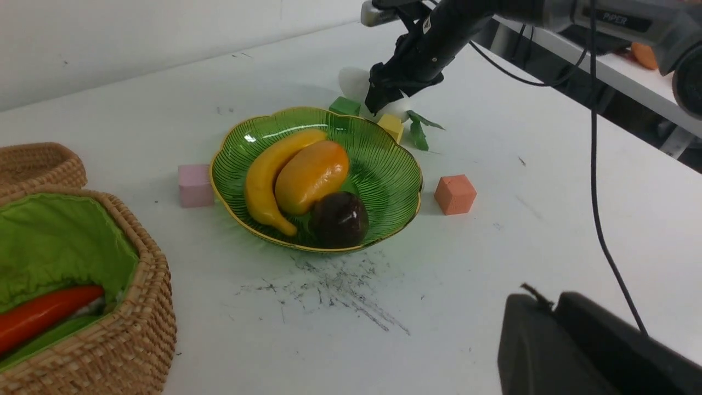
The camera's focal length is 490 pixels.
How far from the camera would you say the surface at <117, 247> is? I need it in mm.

~381 mm

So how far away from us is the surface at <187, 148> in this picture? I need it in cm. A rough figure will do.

~64 cm

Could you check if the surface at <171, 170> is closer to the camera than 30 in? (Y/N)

Y

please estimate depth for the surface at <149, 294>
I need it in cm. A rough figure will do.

~34 cm

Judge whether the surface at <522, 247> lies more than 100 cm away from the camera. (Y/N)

N

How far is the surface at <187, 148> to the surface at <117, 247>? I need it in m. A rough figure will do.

~0.28 m

